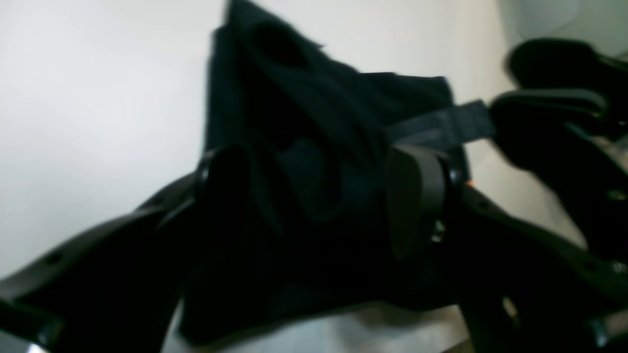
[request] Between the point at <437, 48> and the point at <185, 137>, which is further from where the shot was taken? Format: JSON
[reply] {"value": "point at <437, 48>"}
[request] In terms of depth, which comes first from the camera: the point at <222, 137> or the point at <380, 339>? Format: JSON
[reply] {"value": "point at <222, 137>"}
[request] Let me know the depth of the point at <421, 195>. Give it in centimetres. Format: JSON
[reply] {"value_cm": 8}
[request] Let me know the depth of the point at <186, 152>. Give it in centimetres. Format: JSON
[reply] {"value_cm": 18}
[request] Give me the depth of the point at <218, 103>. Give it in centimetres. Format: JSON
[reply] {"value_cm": 19}
